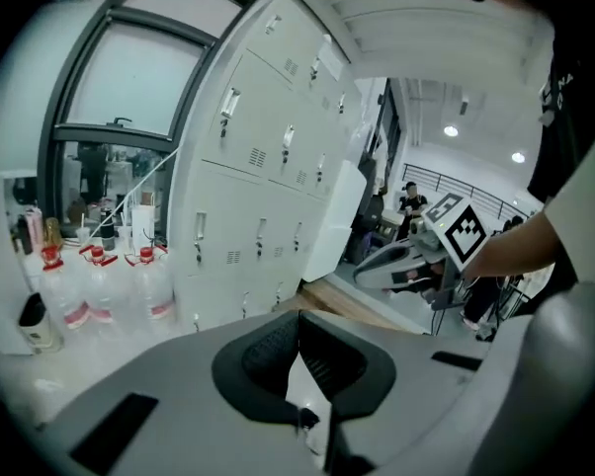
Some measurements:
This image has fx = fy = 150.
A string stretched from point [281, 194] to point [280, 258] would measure forty-two centimetres.
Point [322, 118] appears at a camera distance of seventy-three centimetres.
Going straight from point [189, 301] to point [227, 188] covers fifty-six centimetres.
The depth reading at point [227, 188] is fifty-four centimetres.
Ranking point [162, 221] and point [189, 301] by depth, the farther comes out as point [162, 221].
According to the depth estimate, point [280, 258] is ninety-eight centimetres from the camera.
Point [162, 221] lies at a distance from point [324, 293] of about one hundred fifty-six centimetres.
